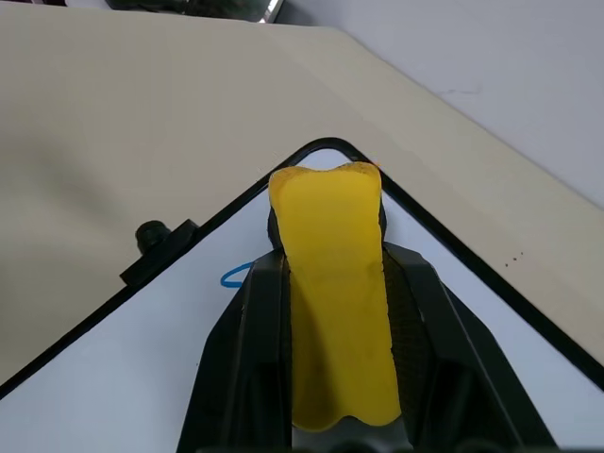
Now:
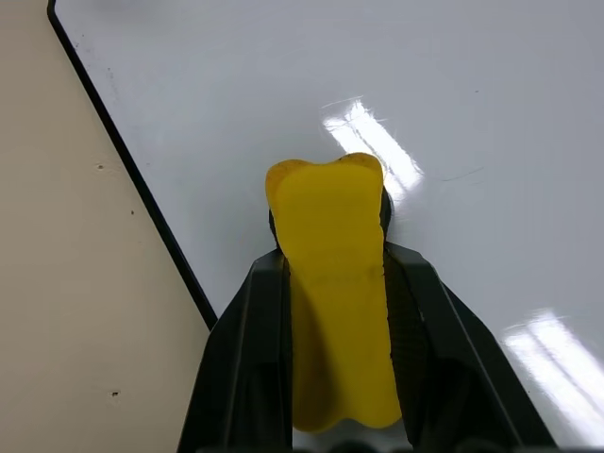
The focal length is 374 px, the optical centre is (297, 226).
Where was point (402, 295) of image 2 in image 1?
on the gripper
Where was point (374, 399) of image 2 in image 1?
moved
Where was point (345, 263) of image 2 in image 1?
moved
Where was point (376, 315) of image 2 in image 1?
moved
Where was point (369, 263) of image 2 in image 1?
moved
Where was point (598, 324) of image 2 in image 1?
out of view
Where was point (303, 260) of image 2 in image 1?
moved
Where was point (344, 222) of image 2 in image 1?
moved
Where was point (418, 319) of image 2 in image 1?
on the gripper
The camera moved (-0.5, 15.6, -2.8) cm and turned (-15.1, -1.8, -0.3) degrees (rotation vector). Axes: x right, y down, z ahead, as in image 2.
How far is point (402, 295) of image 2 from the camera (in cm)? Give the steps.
Match in image 1: it moves with the camera, so can't triangulate
Depth by eye ~ 7.8 cm
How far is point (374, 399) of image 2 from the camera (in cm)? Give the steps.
Match in image 1: it moved, so can't triangulate
Depth by eye ~ 8.4 cm
